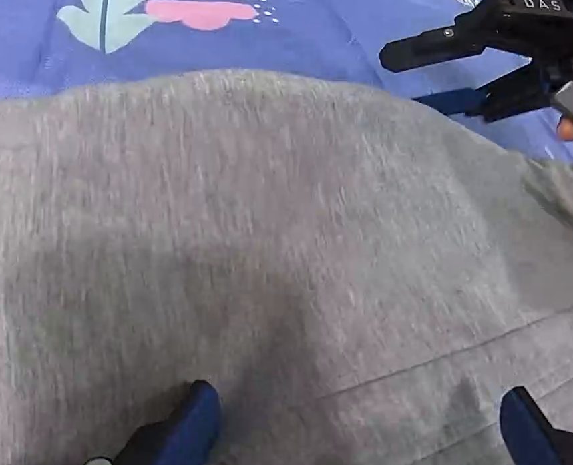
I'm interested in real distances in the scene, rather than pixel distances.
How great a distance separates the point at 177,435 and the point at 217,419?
0.84 inches

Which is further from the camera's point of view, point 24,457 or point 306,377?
point 306,377

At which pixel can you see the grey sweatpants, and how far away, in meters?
(224, 255), 0.131 meters

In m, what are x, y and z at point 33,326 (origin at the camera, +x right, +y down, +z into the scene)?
(-0.071, 0.023, 0.095)

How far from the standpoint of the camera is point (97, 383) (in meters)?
0.098

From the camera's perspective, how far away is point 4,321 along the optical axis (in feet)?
0.298

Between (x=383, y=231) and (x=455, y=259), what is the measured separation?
3.6cm

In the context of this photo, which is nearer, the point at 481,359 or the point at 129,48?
the point at 481,359

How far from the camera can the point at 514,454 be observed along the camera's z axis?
0.283ft

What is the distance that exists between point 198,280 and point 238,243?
19mm

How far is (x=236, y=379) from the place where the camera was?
0.373 feet

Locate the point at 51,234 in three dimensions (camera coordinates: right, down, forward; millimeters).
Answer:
(-70, -1, 108)

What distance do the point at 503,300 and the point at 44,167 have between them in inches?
7.23

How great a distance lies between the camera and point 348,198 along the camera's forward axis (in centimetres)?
15.9

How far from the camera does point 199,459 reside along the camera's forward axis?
8.7cm

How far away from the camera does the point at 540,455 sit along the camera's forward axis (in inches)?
2.81

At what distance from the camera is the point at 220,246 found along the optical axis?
132 mm

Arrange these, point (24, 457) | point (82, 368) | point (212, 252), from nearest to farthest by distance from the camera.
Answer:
point (24, 457) < point (82, 368) < point (212, 252)
